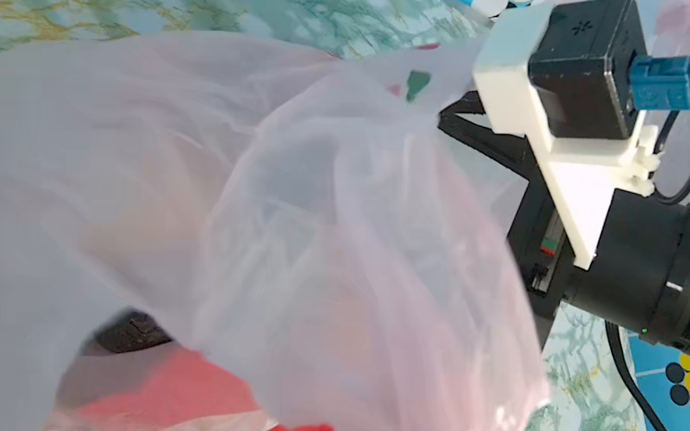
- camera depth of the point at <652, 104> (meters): 0.137
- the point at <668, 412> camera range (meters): 0.727
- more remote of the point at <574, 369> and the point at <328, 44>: point at <574, 369>
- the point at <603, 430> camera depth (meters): 0.648
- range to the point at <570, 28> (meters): 0.138
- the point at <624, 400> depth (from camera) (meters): 0.696
